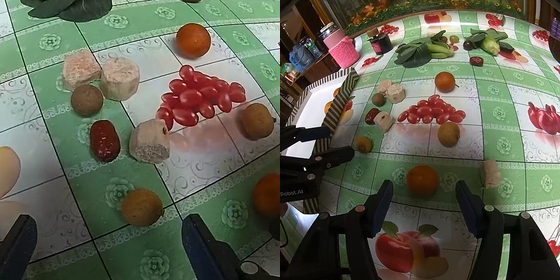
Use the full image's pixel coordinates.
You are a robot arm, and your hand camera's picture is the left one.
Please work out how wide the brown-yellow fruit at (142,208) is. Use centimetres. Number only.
2.4

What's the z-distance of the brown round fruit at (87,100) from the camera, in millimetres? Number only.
166

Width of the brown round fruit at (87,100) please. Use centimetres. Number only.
2.3

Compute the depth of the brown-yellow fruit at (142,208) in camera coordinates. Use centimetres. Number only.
14.0

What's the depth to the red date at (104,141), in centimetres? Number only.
15.8

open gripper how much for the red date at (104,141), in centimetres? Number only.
2.0

